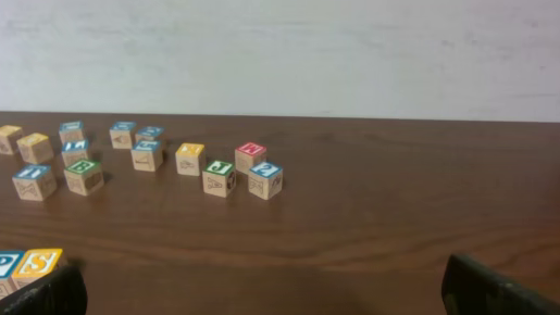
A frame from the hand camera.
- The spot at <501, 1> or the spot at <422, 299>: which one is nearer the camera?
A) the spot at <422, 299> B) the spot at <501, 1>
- A
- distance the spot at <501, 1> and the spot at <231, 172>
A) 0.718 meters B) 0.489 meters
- B
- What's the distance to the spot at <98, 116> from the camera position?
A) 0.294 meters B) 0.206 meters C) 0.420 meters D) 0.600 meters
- D
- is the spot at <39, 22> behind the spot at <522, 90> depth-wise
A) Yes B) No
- B
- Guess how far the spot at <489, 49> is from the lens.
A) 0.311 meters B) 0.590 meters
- B
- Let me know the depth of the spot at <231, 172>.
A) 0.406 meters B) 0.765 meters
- A
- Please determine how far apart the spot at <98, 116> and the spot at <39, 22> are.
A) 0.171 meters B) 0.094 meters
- A
